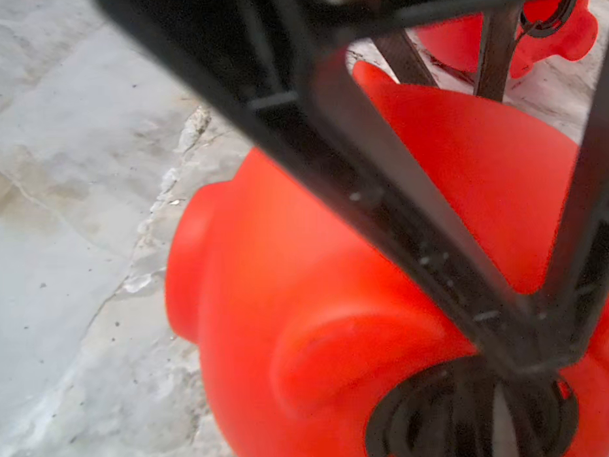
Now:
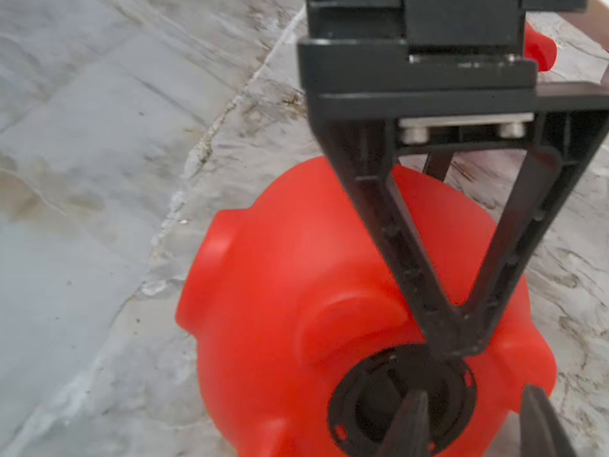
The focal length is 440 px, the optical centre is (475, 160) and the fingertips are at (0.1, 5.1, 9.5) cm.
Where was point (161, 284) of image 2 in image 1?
[145, 278]
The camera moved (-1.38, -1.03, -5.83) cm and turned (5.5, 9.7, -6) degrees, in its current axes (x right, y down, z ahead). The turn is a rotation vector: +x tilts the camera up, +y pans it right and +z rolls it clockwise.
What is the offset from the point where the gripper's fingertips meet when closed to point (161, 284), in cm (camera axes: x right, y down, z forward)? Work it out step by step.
Match in image 1: (145, 278)
Lens distortion: small
Corrected for the turn = (145, 278) rotated by (-5.5, -9.7, 6) degrees = (-19, 302)
Parallax in x = -19 - 161 = -180 px
Pixels from centre = -19 - 475 = -494 px
Depth = (focal length × move right - pixels from centre × move ahead) / parallax = (440 × (-1.38) - (-494) × (-5.83)) / (-180) = (-607.2 - 2880.02) / (-180) = -3487.22 / (-180) = 19.4 cm
Right of the camera ≈ -13.9 cm
Down from the camera ≈ 5.1 cm
Offset = (right, down, depth) - fingertips = (-13.9, 5.1, 19.4) - (0.1, 5.1, 9.5) = (-14.0, 0.0, 9.9) cm
Between the fingers? no
